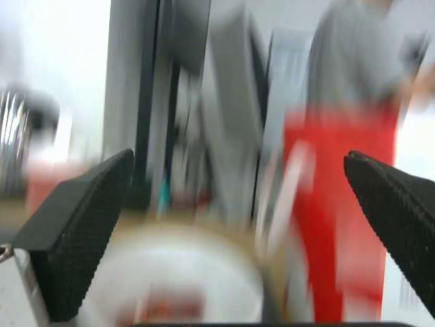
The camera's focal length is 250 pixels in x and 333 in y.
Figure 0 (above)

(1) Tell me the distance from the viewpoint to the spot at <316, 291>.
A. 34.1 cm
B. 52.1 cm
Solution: A. 34.1 cm
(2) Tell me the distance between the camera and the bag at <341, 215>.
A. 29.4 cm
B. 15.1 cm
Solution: A. 29.4 cm
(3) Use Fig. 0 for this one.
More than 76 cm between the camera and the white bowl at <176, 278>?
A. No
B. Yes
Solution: A. No
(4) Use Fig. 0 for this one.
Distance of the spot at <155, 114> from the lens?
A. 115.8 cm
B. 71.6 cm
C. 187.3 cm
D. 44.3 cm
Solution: A. 115.8 cm
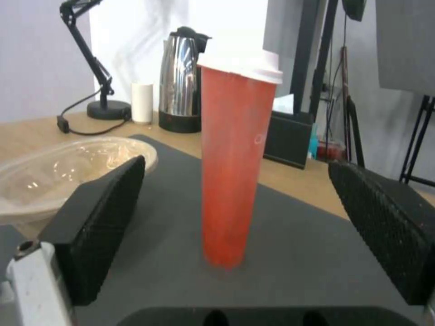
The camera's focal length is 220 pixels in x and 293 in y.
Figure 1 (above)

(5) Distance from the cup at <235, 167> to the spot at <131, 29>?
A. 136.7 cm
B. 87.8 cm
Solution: B. 87.8 cm
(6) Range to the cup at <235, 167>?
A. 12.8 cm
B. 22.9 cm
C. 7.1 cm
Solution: B. 22.9 cm
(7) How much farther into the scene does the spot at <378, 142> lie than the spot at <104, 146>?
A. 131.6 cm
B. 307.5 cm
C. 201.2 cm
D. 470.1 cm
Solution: C. 201.2 cm
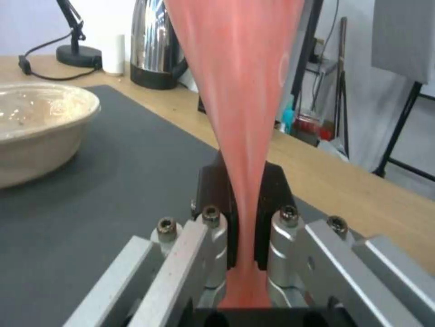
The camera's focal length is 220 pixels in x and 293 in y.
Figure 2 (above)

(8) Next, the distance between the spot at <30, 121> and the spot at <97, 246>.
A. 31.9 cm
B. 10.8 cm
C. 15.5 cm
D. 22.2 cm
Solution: D. 22.2 cm
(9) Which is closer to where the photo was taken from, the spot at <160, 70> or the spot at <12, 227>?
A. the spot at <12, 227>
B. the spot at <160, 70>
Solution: A. the spot at <12, 227>
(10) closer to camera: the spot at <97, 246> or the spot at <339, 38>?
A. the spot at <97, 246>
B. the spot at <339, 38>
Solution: A. the spot at <97, 246>
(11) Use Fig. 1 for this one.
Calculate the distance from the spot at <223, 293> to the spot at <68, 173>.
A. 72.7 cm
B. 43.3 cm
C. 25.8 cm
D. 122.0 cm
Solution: C. 25.8 cm
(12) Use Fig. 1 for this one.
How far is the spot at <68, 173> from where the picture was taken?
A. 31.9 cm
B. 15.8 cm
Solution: A. 31.9 cm
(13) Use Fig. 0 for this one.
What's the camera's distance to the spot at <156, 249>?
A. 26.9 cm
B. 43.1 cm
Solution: B. 43.1 cm
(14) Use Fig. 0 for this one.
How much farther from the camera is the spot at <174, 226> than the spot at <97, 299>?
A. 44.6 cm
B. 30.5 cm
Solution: A. 44.6 cm
